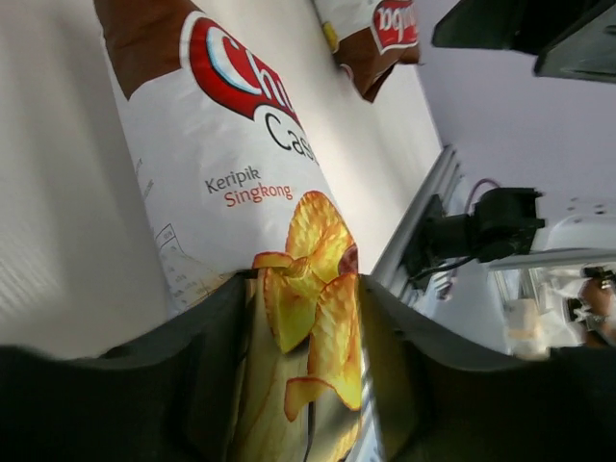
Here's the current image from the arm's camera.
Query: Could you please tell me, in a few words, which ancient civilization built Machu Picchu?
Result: The Inca civilization
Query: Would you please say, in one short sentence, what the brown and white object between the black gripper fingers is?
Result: It is a bag of cassava chips.
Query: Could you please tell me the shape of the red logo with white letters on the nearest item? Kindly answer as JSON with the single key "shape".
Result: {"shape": "oval"}
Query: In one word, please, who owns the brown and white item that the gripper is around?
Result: Unknown
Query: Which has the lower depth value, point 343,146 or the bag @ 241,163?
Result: bag @ 241,163
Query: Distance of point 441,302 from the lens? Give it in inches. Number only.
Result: 23.2
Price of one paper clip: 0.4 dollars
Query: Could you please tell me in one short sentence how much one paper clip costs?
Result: One paper clip costs 0.4 dollars.
